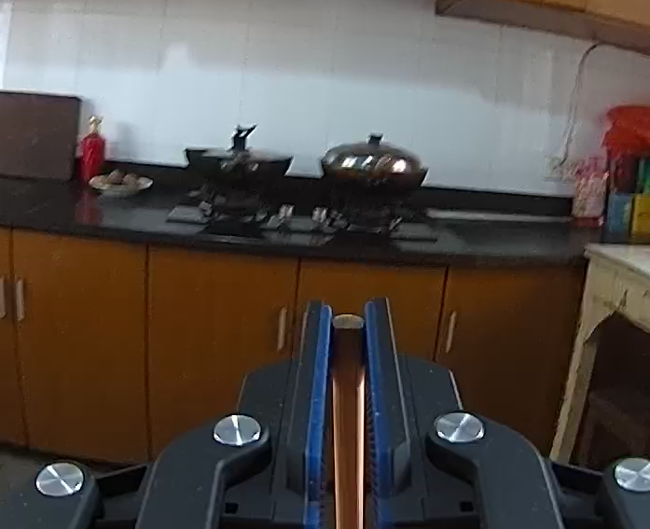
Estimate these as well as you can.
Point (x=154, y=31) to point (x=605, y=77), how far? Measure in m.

1.68 meters

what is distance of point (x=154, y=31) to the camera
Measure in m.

1.77 meters

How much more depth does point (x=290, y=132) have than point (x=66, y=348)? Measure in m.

0.47 meters

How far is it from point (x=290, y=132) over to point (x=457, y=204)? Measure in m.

0.63 meters

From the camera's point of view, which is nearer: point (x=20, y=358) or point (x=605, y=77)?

point (x=20, y=358)

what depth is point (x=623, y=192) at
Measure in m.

1.89 meters

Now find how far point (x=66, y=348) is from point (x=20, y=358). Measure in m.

0.16 meters

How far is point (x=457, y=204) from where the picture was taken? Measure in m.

1.98 meters

